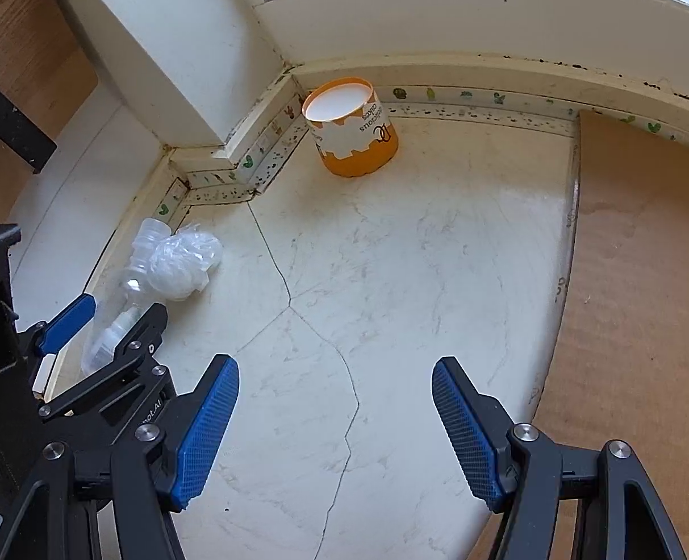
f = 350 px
Length of the straight line joining the spot at column 629, row 327 and the spot at column 425, row 297 (cm)? -> 12.6 cm
Length of the straight line joining the spot at column 473, row 120 and the spot at column 424, row 162 (cm)? -> 6.5 cm
Length of the straight line joining the spot at column 178, row 354 and the spot at column 236, row 53 (cm)? -> 27.0 cm
From the viewpoint of this shot, is the spot at column 236, row 53 under 10 cm away? -> No
